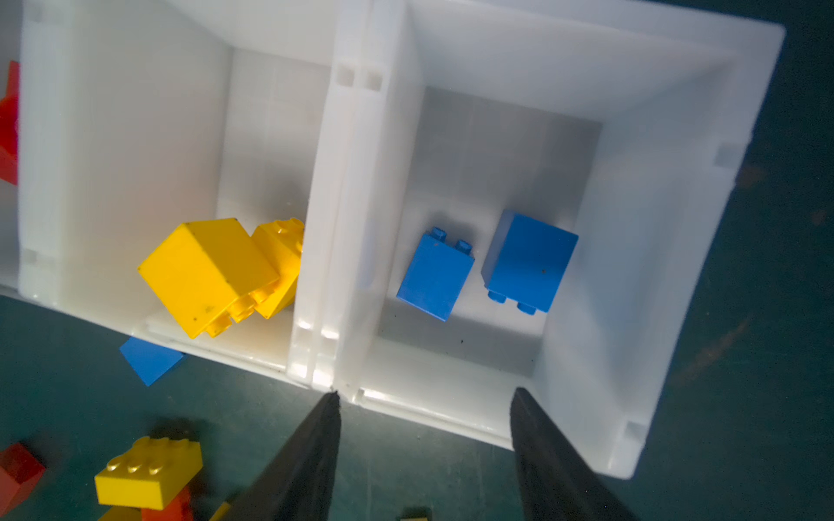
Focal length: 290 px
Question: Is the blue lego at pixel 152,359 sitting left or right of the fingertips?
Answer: Left.

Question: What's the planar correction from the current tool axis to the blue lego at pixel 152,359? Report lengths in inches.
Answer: Left 7.0 inches and down 2.6 inches.

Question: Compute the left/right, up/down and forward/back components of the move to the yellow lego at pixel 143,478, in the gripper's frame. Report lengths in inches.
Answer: Left 6.9 inches, down 5.0 inches and forward 1.8 inches.

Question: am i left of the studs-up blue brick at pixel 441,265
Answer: Yes.

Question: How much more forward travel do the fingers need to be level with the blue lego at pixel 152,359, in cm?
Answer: ~8.2 centimeters.

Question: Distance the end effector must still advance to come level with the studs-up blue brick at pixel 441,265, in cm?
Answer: ~7.9 centimeters.

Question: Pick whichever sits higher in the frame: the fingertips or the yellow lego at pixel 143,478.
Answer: The fingertips.

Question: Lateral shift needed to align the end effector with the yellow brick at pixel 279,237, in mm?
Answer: Left 73 millimeters.

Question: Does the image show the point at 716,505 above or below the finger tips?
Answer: Below.

